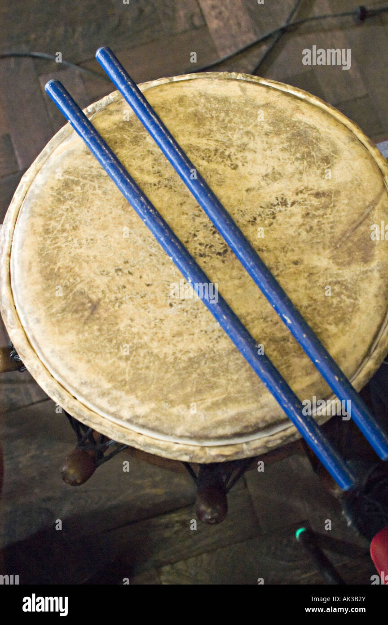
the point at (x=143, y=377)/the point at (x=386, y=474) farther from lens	the point at (x=386, y=474)
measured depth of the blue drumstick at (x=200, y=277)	498 millimetres
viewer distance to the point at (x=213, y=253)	522 millimetres
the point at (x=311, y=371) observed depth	505 millimetres
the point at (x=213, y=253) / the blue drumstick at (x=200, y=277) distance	34 millimetres
